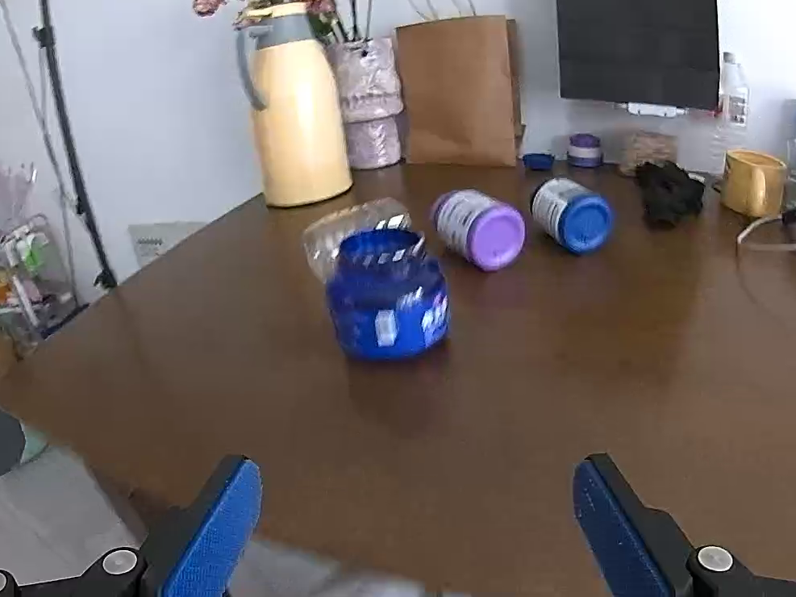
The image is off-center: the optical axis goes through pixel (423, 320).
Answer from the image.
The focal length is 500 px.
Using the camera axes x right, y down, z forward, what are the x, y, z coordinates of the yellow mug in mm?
435, -188, 516
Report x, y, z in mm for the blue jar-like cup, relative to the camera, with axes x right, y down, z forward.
-21, -21, 329
